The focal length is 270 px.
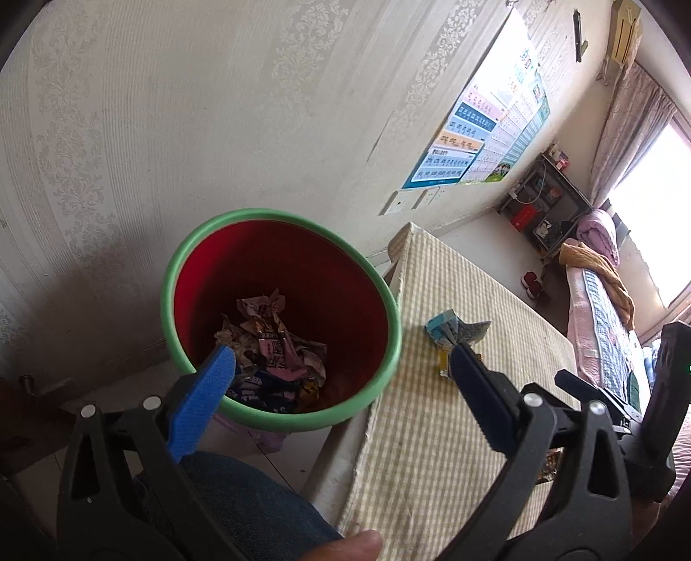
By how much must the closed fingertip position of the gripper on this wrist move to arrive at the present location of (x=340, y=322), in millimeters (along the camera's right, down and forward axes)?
(-4, 40, 250)

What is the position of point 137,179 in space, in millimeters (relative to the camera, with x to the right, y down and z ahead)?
(-238, -105, 223)

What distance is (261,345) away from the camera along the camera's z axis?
1.097 feet

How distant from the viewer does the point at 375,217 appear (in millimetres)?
725

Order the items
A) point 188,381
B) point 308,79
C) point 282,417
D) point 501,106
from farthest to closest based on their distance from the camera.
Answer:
point 501,106
point 308,79
point 282,417
point 188,381

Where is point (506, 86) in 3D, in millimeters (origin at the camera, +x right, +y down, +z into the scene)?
(479, -542, 527)

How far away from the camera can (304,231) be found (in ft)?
1.099

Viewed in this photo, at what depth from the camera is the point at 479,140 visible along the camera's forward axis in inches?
28.76

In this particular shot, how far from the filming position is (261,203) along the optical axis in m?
0.406

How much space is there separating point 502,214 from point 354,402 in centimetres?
256.5

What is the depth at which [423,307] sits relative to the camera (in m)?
0.357

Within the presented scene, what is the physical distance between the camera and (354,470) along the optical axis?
193 mm

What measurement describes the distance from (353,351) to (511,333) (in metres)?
0.295

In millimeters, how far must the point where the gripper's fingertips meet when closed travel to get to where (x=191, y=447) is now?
88

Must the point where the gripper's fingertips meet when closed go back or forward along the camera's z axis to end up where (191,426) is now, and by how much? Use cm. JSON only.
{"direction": "back", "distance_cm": 6.7}

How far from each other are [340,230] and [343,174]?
7.67 inches

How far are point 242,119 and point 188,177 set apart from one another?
0.323ft

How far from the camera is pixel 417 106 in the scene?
42.9 centimetres

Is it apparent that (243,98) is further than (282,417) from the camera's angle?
Yes

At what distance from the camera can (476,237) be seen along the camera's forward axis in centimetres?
162.2

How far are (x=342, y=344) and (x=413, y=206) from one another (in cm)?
59.7

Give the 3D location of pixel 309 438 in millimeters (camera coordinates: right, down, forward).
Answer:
(-88, 433, 580)

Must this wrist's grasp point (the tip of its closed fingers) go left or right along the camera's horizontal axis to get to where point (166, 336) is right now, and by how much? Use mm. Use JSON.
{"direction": "left", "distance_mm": 148}

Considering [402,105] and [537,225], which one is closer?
[402,105]

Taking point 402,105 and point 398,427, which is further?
point 402,105

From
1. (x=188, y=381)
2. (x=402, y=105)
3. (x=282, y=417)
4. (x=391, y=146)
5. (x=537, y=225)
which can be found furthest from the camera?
(x=537, y=225)

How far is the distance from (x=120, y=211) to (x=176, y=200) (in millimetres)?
80
